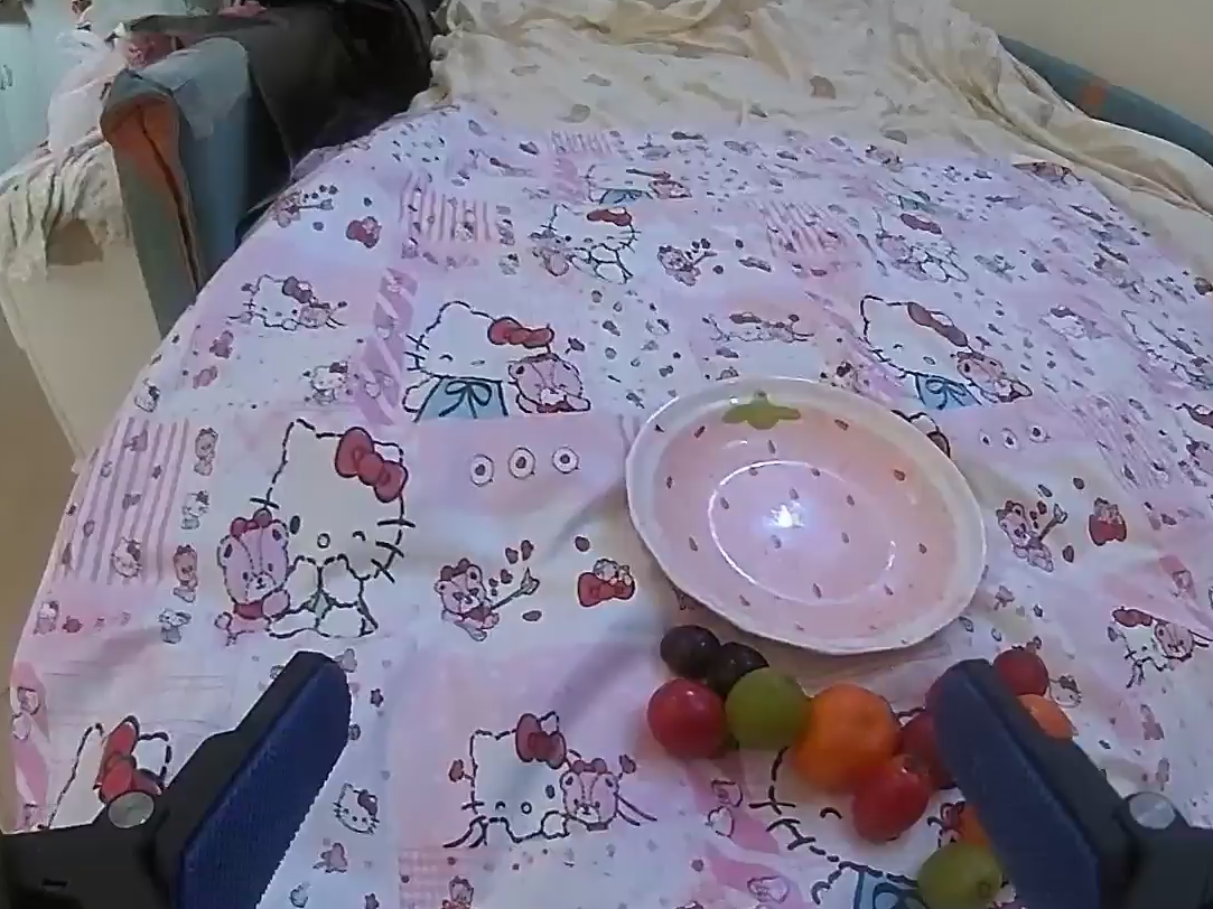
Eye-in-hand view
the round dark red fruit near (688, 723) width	0.025 meters
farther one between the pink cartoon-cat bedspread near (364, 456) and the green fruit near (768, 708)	The pink cartoon-cat bedspread
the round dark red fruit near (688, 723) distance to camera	0.209 meters
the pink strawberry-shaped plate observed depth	0.332 meters
